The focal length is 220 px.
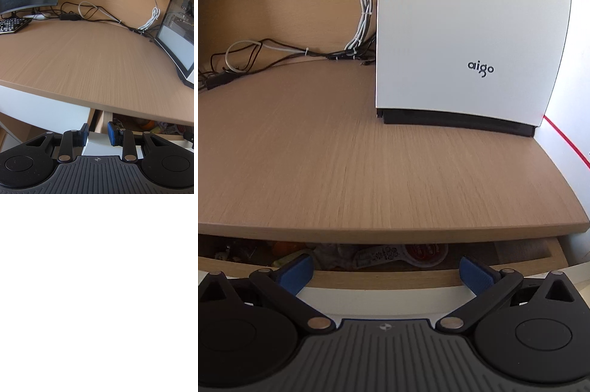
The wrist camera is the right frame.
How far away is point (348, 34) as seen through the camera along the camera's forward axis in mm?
490

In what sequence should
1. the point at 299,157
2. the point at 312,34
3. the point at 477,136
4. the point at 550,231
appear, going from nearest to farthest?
the point at 550,231, the point at 299,157, the point at 477,136, the point at 312,34

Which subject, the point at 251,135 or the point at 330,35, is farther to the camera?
the point at 330,35

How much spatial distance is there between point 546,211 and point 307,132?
0.811ft

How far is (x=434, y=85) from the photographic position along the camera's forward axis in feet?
0.677

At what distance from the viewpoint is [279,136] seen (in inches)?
8.60

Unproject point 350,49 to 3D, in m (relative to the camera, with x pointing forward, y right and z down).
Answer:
(0.506, -0.110, -0.391)

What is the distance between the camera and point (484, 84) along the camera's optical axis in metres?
0.205

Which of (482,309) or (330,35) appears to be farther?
(330,35)

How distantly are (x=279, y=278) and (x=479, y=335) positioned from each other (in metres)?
0.081

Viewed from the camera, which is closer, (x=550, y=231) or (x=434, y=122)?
(x=550, y=231)

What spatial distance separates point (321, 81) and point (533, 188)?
386 mm

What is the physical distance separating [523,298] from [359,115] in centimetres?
24.5

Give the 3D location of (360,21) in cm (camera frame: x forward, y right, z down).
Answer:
(45.4, -7.9, -45.6)

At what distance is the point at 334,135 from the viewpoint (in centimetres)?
22.0

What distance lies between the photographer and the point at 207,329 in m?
0.039

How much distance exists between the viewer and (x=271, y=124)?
9.44 inches

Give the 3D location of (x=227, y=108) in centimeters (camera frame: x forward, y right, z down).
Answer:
(30.1, -29.6, -16.1)

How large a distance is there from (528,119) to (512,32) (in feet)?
0.360

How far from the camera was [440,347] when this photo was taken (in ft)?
0.152

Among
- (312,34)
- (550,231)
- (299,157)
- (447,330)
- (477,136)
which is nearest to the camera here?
(447,330)

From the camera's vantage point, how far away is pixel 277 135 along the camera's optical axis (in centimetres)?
21.9

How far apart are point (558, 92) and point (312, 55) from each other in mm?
596
